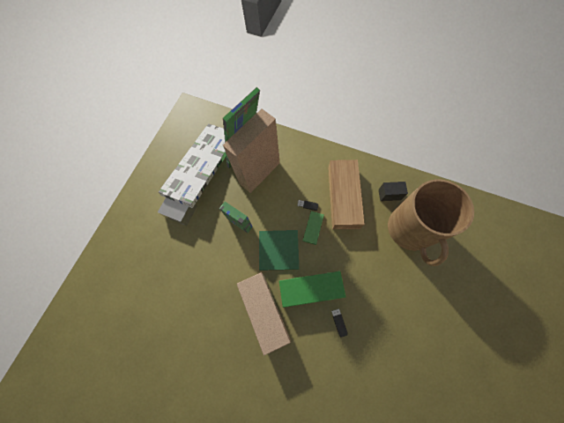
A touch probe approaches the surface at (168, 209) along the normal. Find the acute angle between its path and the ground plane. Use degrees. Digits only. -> 90
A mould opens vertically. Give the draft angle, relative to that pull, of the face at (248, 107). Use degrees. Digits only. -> 15
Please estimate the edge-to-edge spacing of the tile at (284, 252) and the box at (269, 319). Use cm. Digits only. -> 1
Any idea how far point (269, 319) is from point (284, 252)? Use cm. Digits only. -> 13
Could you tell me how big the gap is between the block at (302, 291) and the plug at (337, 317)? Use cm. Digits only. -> 2
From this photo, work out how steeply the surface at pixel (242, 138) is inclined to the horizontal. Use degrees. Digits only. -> 0
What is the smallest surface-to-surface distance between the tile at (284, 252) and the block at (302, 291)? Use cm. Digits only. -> 2
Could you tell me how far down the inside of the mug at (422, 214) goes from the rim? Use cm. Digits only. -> 12
